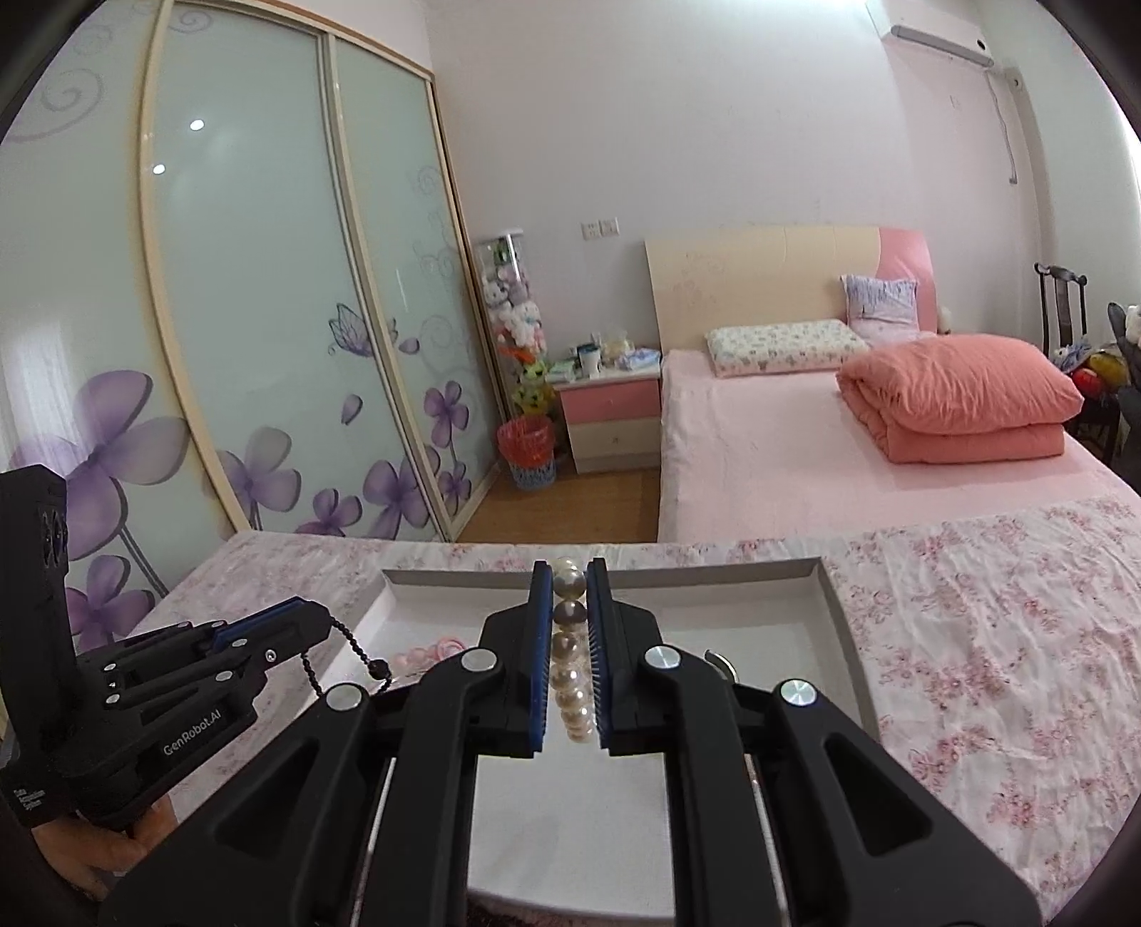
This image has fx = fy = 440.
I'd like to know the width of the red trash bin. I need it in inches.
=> 9.1
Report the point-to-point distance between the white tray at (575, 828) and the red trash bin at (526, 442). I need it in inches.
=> 71.7
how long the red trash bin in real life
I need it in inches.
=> 14.0
